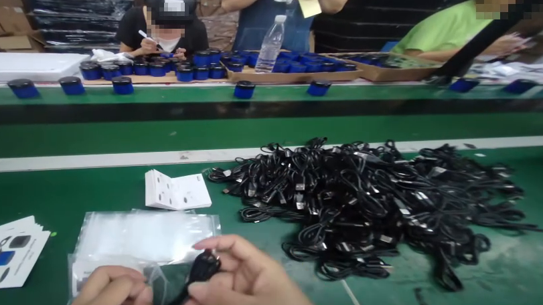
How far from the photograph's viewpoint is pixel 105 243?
204 millimetres

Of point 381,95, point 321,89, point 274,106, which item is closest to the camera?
point 321,89

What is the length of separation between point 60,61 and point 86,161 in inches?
25.68

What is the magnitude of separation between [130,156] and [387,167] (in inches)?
16.05

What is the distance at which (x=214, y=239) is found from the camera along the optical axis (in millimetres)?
194

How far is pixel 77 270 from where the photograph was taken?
0.170 meters

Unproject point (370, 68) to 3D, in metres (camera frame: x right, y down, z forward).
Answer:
(0.336, -0.405, 0.927)

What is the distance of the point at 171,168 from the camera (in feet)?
1.157

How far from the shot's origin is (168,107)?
91.5 cm

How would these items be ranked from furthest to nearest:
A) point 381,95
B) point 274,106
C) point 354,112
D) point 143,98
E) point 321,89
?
point 354,112
point 274,106
point 381,95
point 321,89
point 143,98

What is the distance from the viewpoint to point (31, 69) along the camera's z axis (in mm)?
439

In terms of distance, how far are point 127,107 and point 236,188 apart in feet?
2.495

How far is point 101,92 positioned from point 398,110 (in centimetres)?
138.7

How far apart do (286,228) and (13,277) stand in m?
0.343

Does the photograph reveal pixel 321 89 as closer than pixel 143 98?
No

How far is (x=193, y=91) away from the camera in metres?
0.633

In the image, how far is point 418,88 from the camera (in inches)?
42.32

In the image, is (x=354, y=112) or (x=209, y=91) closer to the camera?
(x=209, y=91)

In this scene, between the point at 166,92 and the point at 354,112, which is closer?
the point at 166,92

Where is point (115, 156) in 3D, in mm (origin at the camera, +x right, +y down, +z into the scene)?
(-273, 12, 315)

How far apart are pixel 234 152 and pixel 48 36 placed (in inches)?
115.01

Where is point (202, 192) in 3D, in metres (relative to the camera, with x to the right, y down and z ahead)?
(-0.104, 0.084, 0.318)

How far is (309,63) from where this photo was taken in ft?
2.869
